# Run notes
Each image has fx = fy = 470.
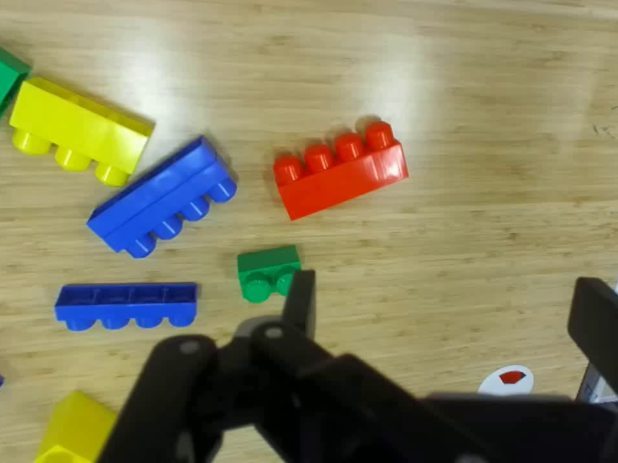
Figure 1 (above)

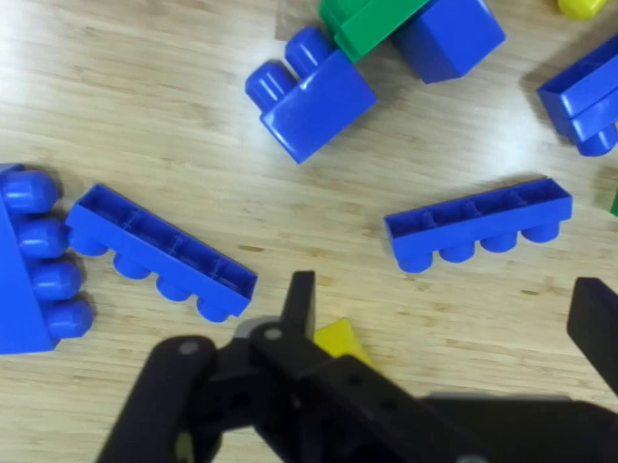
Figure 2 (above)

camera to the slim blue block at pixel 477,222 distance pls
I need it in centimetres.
32.3 cm.
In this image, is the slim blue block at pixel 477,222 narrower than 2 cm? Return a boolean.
False
